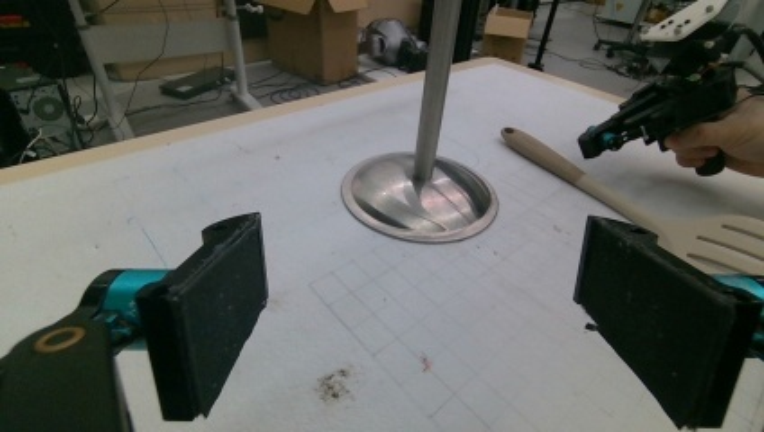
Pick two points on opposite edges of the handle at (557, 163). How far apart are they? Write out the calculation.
Real size ≈ 18.4 cm
Opposite edges: (503, 131), (656, 223)
Size in pixels = √((656 - 503)² + (223 - 131)²) = 179 px
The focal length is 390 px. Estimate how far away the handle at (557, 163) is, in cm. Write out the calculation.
Depth = focal length · real size / size in pixels = 390 · 18.4 / 179 = 40.1 cm
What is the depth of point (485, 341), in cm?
25.1
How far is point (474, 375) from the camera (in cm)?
23.2
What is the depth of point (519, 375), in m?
0.233
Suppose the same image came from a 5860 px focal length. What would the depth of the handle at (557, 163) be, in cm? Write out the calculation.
Depth = focal length · real size / size in pixels = 5860 · 18.4 / 179 = 602.4 cm
